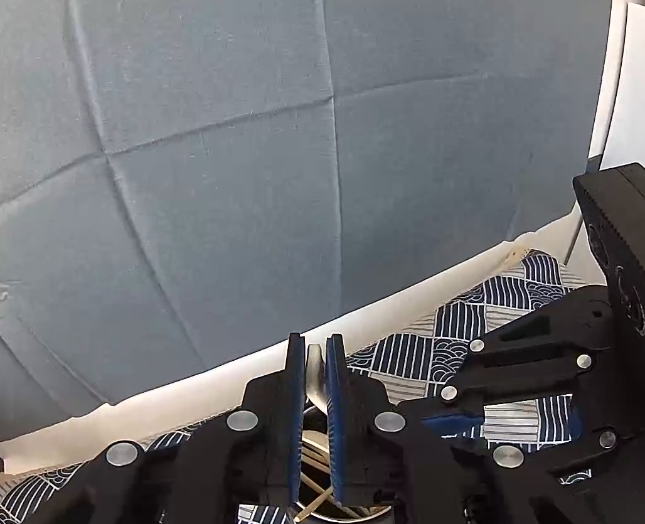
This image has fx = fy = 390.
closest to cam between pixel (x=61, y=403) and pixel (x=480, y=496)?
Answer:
pixel (x=480, y=496)
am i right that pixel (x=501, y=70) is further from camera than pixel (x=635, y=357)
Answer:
Yes.
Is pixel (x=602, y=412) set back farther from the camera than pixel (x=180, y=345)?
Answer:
No.
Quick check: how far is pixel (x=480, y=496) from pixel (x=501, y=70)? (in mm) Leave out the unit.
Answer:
489
